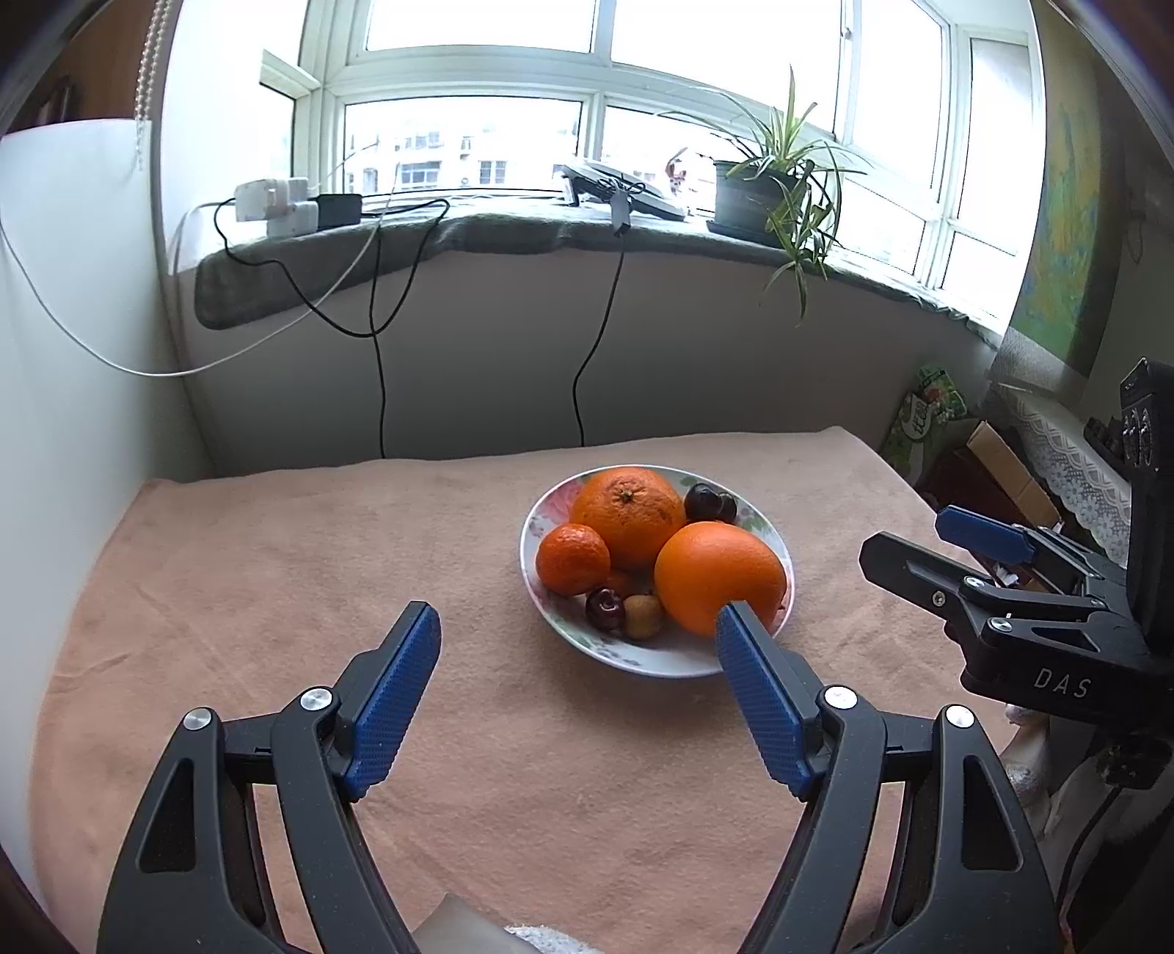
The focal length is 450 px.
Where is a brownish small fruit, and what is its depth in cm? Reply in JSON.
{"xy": [643, 615], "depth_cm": 24.5}
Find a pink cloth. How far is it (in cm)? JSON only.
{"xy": [294, 588], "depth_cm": 25.9}
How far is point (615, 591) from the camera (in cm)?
25.1
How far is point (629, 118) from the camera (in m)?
0.928
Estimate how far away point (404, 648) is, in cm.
9.2
